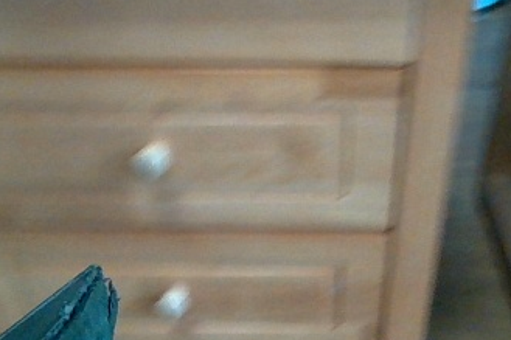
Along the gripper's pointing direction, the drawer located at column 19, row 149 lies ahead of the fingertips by 12.9 in.
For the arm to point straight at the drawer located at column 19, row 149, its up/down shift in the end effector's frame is 6.7 in down.
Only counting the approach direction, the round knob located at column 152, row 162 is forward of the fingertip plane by 12.7 in.
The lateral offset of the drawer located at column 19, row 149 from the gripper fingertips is 8.7 in left.
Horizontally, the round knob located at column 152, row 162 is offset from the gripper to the left.
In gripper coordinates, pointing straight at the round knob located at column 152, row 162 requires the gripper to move down.
